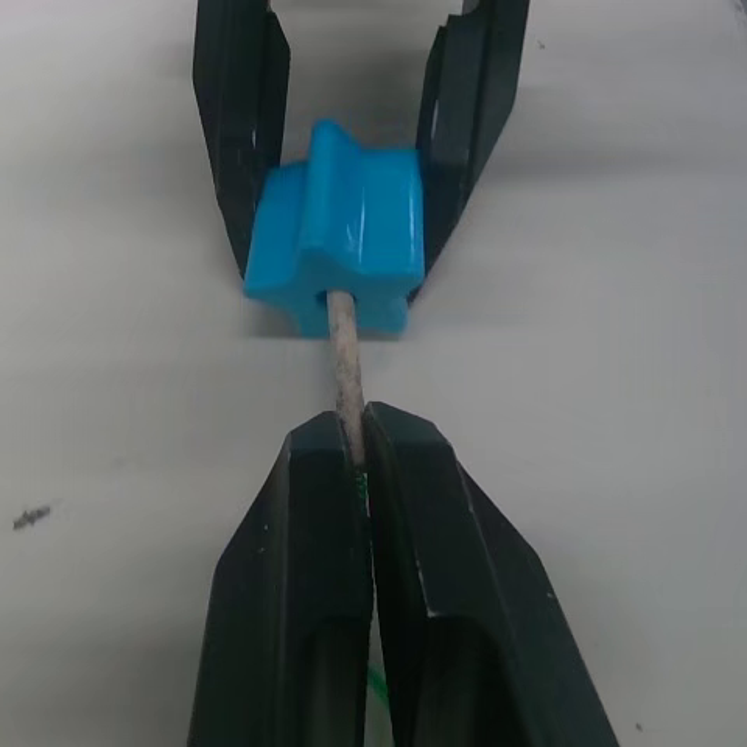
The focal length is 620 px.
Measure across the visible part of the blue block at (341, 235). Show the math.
Real span ≈ 3.7 cm
Opposite edges: (311, 336), (368, 150)
Span in pixels = √((368 - 311)² + (336 - 150)²) = 195 px
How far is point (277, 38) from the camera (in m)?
0.121
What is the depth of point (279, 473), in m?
0.079
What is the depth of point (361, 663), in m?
0.061
